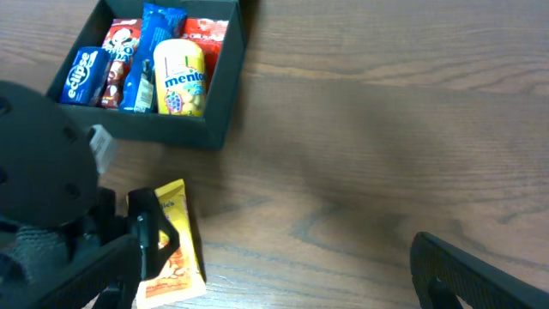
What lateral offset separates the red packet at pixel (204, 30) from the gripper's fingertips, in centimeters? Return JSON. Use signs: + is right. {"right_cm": -9.6}
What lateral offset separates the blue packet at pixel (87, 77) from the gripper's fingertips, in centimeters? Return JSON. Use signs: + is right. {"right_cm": -22.2}
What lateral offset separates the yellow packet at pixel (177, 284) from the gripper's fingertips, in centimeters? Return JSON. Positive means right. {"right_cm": -9.6}
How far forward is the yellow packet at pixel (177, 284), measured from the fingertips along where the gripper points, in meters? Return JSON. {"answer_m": 0.128}
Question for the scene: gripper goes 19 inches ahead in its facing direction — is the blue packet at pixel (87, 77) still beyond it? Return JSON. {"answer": false}
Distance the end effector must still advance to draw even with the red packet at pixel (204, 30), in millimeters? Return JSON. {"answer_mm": 347}
